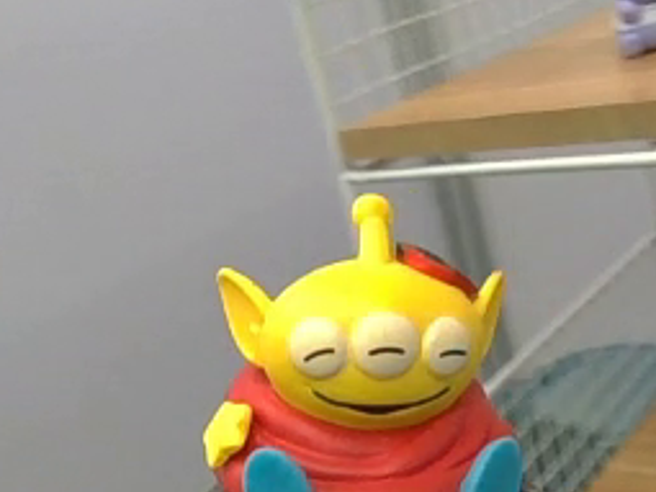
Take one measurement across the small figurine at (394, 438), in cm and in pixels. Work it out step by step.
Physical size ≈ 3.8 cm
Edge pixels: (206, 458), (505, 427)
Size in pixels = √((505 − 206)² + (458 − 427)²) = 301 px
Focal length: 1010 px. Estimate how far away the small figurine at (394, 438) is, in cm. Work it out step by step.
Depth = focal length × physical size ÷ size in pixels = 1010 × 3.8 ÷ 301 = 12.8 cm
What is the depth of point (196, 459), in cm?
79.0
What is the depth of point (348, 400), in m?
0.122
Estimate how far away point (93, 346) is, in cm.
72.1
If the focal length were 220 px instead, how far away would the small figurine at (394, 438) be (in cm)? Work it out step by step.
Depth = focal length × physical size ÷ size in pixels = 220 × 3.8 ÷ 301 = 2.8 cm
